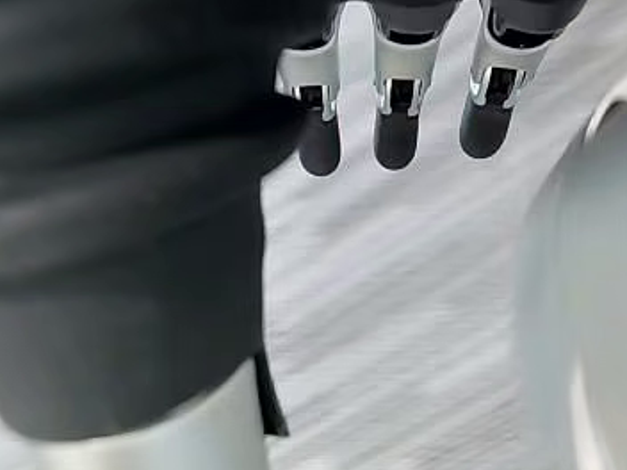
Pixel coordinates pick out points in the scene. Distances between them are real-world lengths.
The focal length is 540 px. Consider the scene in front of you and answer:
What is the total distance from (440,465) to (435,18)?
1.894 feet

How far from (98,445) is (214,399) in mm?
11

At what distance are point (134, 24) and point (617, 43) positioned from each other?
0.676 meters

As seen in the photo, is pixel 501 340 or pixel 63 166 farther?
pixel 501 340

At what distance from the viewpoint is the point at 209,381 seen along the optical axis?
61 millimetres

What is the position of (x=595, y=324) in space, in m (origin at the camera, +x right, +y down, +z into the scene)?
(0.108, 0.034, 0.199)

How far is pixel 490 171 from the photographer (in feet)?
2.075

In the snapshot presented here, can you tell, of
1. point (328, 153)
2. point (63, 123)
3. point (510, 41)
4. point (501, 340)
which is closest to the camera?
point (63, 123)

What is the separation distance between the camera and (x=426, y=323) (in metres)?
0.642

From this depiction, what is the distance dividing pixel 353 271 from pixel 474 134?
535 millimetres

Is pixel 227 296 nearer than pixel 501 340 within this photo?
Yes

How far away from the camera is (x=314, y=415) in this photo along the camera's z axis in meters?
0.700

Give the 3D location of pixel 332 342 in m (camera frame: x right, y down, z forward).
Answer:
(0.026, 0.138, 0.704)

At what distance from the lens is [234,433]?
0.064 metres

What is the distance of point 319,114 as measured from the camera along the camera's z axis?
160 mm

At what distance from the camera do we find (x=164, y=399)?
5.8 cm

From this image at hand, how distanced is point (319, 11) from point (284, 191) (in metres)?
0.735

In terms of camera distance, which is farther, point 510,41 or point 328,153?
point 328,153

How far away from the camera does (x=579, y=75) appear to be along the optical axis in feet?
1.950

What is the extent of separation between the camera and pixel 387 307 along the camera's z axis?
67.2 cm

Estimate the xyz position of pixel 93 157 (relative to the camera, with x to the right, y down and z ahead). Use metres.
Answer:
(-0.018, -0.007, 0.047)

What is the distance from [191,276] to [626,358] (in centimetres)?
17.8

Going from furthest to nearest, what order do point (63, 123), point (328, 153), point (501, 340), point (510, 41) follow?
point (501, 340), point (328, 153), point (510, 41), point (63, 123)
